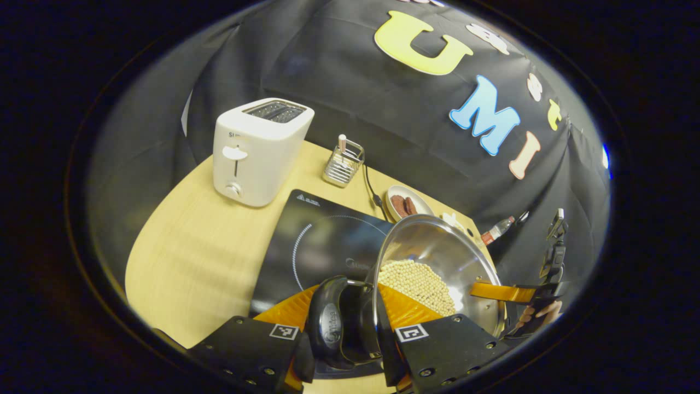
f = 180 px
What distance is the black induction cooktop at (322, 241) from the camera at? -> 25.4 cm
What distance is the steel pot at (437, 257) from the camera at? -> 24.2 cm
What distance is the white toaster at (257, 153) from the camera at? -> 20.9 cm
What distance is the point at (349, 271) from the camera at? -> 23.4 cm
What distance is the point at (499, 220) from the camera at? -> 82.4 cm
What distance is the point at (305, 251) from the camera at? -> 22.8 cm
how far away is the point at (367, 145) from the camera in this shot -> 59.7 cm
